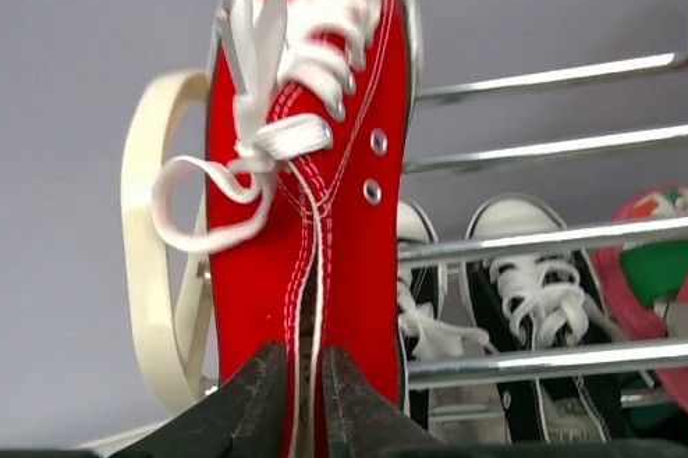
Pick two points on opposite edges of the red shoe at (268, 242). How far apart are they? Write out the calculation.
True size ≈ 7.9 cm
Endpoints: (162, 237), (396, 249)
Size in the image = sqrt((396 - 162)^2 + (249 - 237)^2) = 234 px
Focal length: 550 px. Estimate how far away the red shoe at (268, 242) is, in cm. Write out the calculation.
Depth = focal length * true size / size in the image = 550 * 7.9 / 234 = 18.6 cm
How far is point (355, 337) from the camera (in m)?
0.151
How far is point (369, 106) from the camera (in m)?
0.185
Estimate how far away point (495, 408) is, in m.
0.350
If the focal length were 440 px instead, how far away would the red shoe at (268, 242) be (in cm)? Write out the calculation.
Depth = focal length * true size / size in the image = 440 * 7.9 / 234 = 14.9 cm
